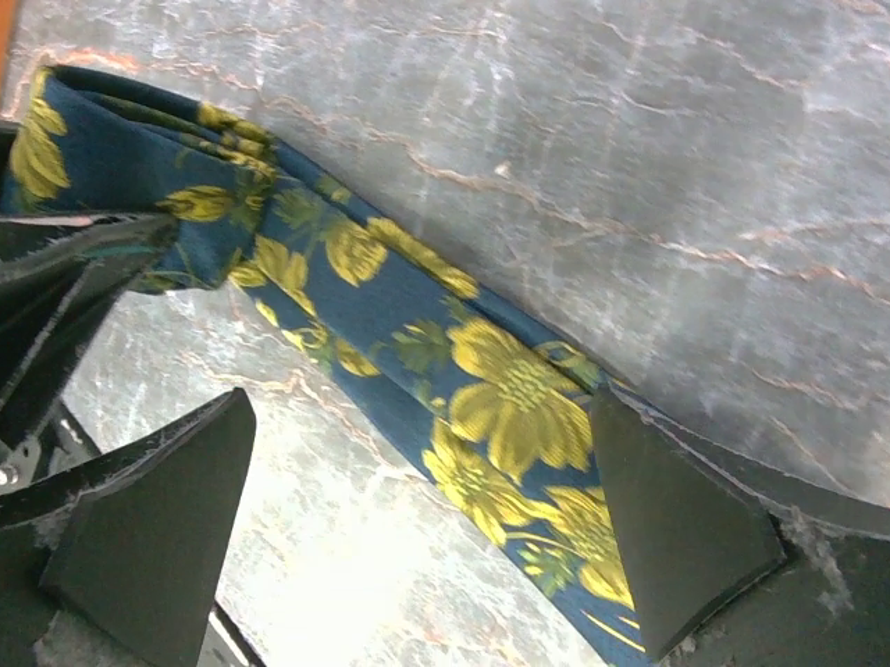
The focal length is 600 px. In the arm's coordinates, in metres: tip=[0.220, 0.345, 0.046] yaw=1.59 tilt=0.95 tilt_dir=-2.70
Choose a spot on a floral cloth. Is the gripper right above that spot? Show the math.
Floral cloth: pixel (467, 382)
Spot straight below the gripper: (470, 388)
Error right in the picture ≈ -0.001 m
Error up in the picture ≈ 0.002 m
Picture right, in the arm's axes = (cos(yaw), sin(yaw)) = (cos(1.59), sin(1.59)) = (-0.019, 1.000)
Picture up, in the arm's axes = (-sin(yaw), cos(yaw)) = (-1.000, -0.019)
Move = error right * picture right + error up * picture up = -0.001 * (-0.019, 1.000) + 0.002 * (-1.000, -0.019) = (-0.002, -0.001) m
Target = tip + move = (0.220, 0.345) + (-0.002, -0.001) = (0.218, 0.344) m
Distance to move = sqrt((-0.002)^2 + (-0.001)^2) = 0.002 m
Lined up (within 0.02 m)? 0.002 < 0.02, so yes
